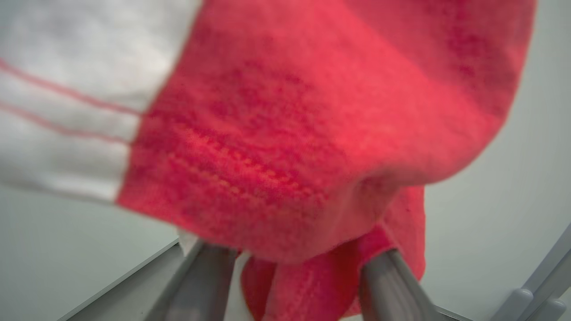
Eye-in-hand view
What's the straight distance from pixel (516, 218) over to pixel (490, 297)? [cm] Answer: 23.2
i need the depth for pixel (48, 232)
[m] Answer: 0.417
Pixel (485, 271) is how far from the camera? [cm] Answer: 51.5
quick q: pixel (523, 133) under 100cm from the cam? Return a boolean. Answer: True
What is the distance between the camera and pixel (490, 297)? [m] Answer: 0.526
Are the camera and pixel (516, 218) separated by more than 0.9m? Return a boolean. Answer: False
